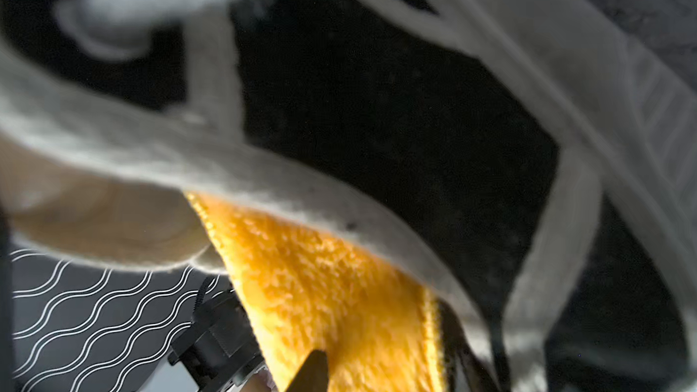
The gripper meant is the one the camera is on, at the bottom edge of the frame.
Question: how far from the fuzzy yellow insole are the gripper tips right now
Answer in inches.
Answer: 1.2in

